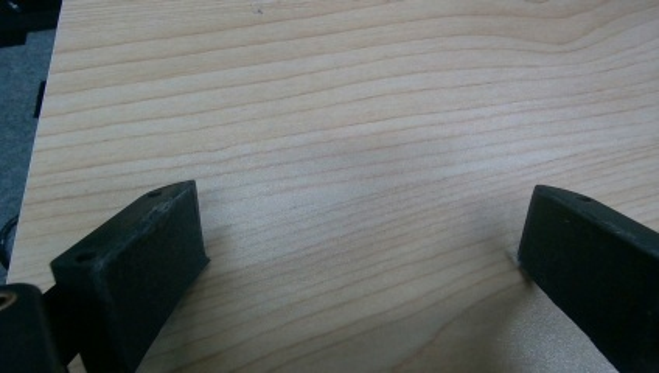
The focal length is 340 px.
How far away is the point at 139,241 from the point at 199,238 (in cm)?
2.2

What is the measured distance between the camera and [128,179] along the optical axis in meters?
0.108

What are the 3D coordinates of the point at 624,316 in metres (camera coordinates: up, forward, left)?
(-0.024, 0.061, -0.054)

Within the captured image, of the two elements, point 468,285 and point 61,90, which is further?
point 61,90

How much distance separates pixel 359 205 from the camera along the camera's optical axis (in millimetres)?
105

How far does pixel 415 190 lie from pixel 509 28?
3.44 inches

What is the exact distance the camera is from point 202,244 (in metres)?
0.088

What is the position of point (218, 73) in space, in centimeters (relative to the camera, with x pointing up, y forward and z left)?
(4.3, 12.7, 4.2)

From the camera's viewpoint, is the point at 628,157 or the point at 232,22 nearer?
the point at 628,157

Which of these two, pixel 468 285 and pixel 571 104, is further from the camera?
pixel 571 104

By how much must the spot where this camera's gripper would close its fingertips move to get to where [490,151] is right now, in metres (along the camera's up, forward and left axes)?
(0.019, 0.000, -0.045)

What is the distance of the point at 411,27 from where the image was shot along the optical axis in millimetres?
139

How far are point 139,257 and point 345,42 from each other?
110 mm

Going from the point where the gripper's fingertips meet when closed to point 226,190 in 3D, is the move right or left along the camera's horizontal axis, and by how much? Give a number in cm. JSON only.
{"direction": "left", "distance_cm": 4.2}

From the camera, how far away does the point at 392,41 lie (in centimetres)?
13.5

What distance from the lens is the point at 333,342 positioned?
3.48 inches

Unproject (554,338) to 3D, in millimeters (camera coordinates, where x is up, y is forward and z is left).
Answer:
(-40, 89, -60)

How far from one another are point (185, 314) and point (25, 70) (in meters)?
0.970

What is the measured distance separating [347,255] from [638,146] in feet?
0.352

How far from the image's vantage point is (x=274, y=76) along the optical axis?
0.127 metres

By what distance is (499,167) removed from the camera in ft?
0.365

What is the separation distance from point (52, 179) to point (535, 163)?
0.519ft

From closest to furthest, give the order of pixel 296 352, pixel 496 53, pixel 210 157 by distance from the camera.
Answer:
pixel 296 352 → pixel 210 157 → pixel 496 53

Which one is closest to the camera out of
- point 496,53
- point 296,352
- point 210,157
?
point 296,352

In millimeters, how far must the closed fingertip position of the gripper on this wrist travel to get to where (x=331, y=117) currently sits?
34

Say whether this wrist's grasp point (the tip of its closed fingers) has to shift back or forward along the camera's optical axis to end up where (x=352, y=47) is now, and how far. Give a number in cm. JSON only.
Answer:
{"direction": "forward", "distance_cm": 2.0}

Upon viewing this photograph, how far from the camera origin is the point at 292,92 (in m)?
0.124
